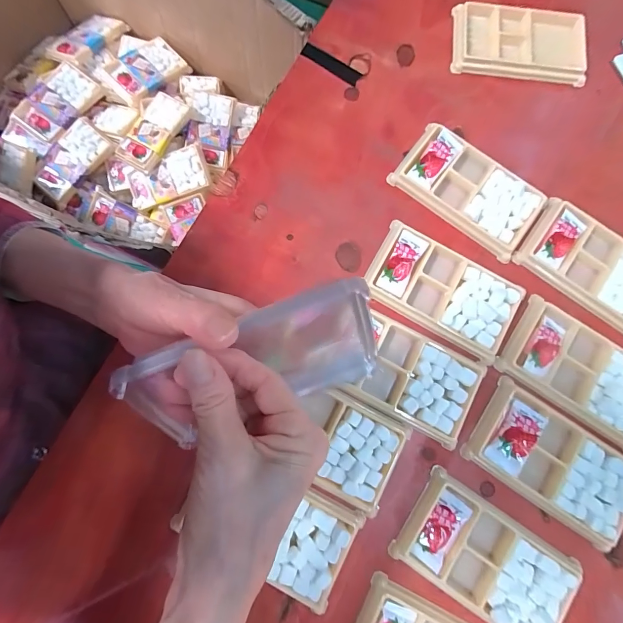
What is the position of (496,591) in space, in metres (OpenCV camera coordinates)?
(0.144, 0.219, 0.284)

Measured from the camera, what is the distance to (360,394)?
302mm

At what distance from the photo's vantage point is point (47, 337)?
335mm

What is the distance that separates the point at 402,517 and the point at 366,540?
0.117 feet

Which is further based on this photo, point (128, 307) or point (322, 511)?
point (322, 511)

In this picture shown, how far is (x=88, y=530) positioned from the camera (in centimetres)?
27.2

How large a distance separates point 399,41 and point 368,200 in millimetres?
186

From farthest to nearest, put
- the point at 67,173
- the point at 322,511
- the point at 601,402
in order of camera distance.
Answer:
1. the point at 67,173
2. the point at 601,402
3. the point at 322,511

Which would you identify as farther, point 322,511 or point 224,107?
point 224,107

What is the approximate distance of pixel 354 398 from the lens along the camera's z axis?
0.302m

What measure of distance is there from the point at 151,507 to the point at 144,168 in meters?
0.501

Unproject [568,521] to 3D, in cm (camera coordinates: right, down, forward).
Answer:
(20.9, 17.2, 30.0)

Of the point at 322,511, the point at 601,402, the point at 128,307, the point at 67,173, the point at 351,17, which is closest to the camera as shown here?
the point at 128,307

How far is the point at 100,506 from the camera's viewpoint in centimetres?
27.6

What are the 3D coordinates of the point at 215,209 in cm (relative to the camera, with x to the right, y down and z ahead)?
(-9.2, -9.7, 32.9)

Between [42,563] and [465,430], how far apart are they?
1.178 feet

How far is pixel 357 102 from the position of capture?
14.26 inches

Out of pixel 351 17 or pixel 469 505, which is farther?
pixel 351 17

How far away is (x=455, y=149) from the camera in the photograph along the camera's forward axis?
344mm

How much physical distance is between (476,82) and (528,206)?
0.146 meters

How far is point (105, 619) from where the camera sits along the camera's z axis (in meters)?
0.261

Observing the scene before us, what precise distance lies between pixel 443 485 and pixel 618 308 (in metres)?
0.227

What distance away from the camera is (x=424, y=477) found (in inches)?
11.98
